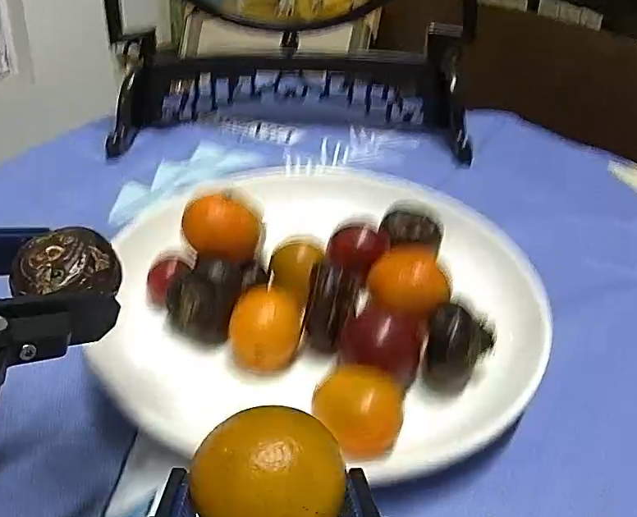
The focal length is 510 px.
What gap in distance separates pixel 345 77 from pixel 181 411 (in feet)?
1.437

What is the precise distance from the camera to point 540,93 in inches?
42.75

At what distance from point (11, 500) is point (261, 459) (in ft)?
0.541

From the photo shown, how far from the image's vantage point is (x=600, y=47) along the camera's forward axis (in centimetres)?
95.3

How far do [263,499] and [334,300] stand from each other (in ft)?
0.512

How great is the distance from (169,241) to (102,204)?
139 millimetres

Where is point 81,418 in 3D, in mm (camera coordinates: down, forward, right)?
(77, 223, -118)

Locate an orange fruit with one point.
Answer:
(268, 484)

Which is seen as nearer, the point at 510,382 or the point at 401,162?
the point at 510,382

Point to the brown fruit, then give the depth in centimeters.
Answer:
[66,272], 14.7 centimeters

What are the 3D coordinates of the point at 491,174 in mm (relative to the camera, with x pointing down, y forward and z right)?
(-91, 494, 176)

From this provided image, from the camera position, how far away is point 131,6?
1371 mm

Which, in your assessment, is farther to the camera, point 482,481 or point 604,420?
point 604,420

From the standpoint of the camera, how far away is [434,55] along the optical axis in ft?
1.733

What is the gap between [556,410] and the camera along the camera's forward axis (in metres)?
0.238

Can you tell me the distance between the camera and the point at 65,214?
0.406 metres

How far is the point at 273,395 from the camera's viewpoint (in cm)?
23.6

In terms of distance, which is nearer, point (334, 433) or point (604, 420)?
point (334, 433)

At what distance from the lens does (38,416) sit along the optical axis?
22.2 centimetres
